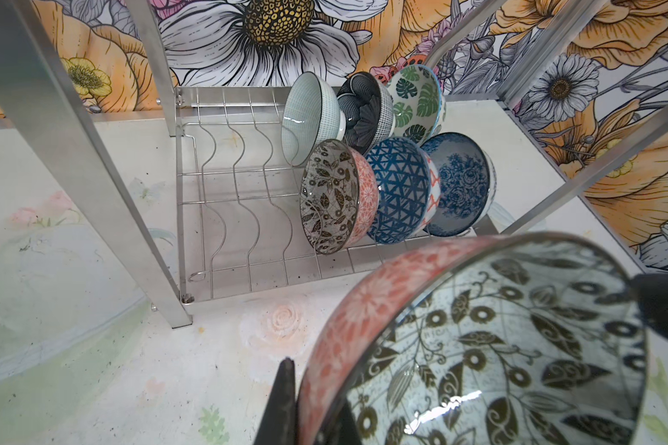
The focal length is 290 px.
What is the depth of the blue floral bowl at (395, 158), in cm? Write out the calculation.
Real size ≈ 11.0 cm
Edge pixels: (397, 137), (400, 241)
Apparent size = √((400 − 397)² + (241 − 137)²) = 104 px
Distance from the camera = focal length × real size ÷ apparent size = 290 × 11.0 ÷ 104 = 30.7 cm
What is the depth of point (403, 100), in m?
0.450
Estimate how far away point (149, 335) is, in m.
0.293
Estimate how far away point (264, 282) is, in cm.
34.0
